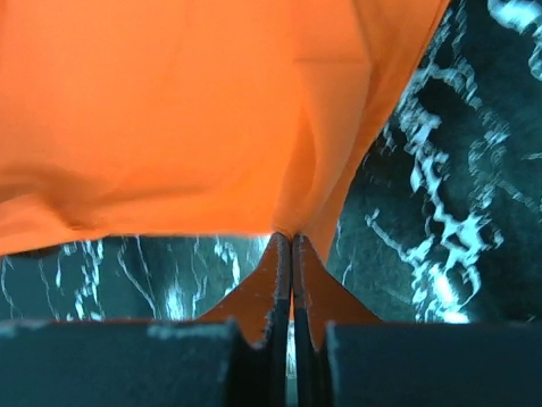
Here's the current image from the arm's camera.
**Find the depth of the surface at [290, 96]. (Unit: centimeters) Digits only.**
32.9

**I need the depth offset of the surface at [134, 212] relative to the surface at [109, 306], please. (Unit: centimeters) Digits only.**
-5.6

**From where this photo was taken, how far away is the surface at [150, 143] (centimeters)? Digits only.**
37.3

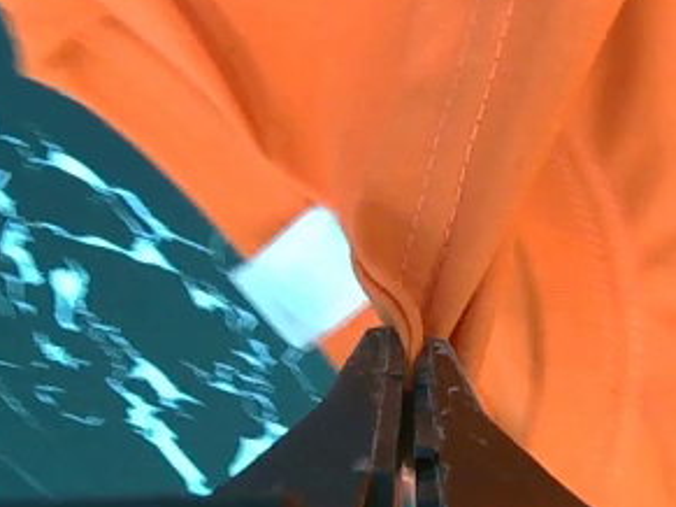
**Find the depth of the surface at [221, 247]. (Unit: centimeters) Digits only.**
25.0

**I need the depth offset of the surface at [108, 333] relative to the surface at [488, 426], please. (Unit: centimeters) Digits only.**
18.3

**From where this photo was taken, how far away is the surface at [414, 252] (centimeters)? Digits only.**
15.8

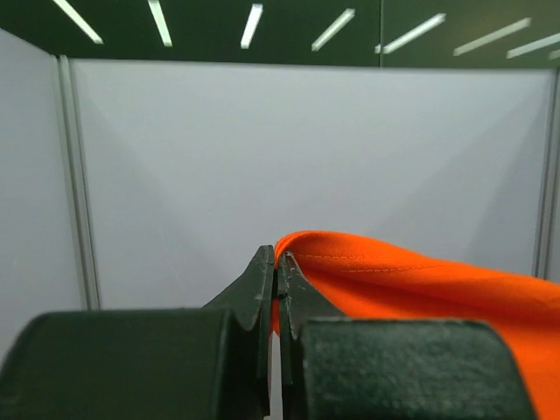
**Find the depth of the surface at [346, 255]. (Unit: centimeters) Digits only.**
15.1

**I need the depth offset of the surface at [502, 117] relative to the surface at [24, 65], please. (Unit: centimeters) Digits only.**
29.9

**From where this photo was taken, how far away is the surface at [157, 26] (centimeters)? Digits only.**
291.6

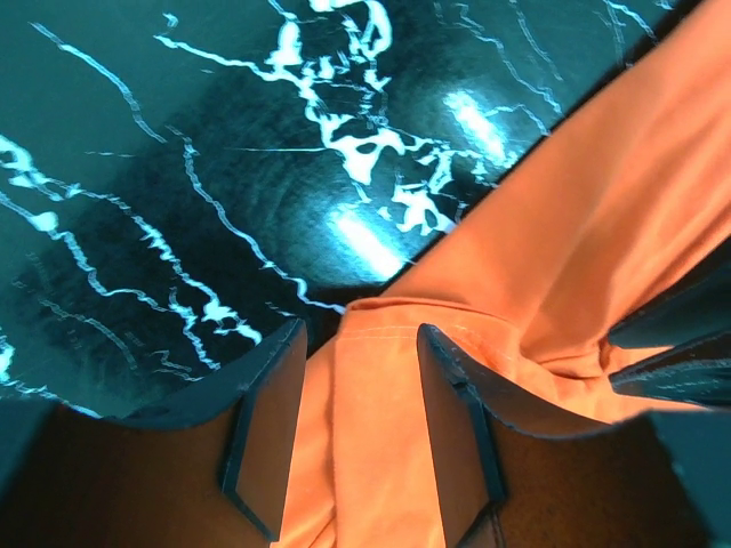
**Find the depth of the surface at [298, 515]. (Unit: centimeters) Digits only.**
19.7

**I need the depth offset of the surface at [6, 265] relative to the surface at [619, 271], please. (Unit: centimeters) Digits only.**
-6.0

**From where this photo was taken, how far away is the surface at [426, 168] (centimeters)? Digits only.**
20.0

